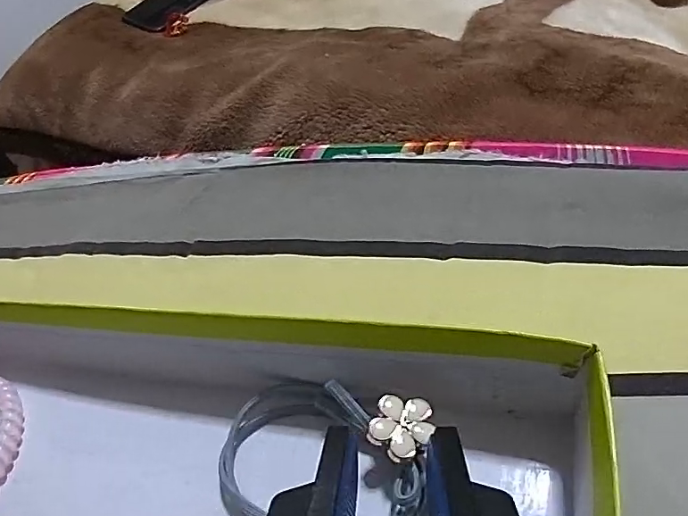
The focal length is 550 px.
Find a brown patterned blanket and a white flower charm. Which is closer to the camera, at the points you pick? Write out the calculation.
Brown patterned blanket: pixel (447, 8), depth ~ 51.7 cm
White flower charm: pixel (402, 427), depth ~ 13.6 cm
Depths: 13.6 < 51.7
Closer: white flower charm
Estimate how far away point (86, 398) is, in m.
0.169
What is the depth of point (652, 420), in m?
0.140
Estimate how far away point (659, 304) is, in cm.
16.4
